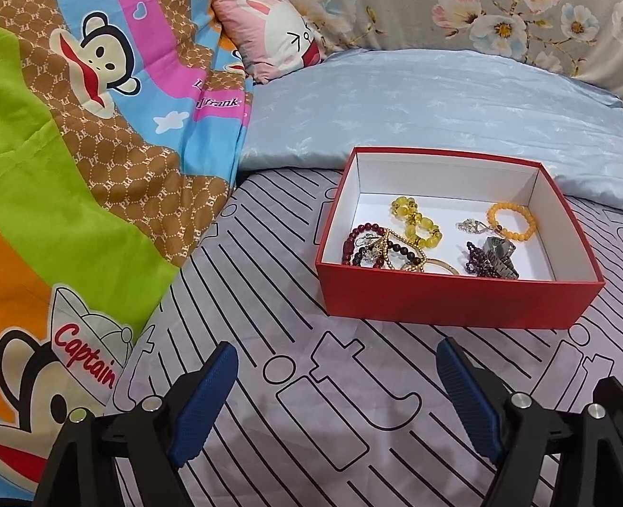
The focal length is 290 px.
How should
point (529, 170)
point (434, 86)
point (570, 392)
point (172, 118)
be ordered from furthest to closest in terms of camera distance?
1. point (434, 86)
2. point (172, 118)
3. point (529, 170)
4. point (570, 392)

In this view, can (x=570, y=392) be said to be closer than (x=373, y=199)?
Yes

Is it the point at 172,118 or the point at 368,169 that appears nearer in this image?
the point at 368,169

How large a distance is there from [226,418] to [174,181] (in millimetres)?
333

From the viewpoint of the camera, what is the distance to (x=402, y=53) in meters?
0.816

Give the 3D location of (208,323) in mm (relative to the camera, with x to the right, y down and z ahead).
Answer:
(-97, 64, 259)

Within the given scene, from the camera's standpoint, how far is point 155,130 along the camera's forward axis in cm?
39.7

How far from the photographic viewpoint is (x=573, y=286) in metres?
0.145

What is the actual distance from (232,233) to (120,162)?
0.640ft

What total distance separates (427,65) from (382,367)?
89.8cm

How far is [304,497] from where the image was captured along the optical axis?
14.6 centimetres

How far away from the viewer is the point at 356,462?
0.158 m

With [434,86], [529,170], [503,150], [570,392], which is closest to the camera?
[570,392]

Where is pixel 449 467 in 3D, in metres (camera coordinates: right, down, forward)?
(0.089, 0.143, 0.141)

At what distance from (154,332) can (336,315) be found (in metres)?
0.184

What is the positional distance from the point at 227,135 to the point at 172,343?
33.6 centimetres

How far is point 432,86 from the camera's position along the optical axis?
1.853 ft

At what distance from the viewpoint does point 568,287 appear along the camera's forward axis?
148mm

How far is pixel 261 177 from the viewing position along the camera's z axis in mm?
427

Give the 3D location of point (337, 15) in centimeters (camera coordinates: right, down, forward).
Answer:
(7.3, -86.7, 80.3)

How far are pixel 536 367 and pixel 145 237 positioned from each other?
0.439m

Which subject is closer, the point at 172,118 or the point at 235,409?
the point at 235,409

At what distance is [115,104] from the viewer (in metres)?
0.322
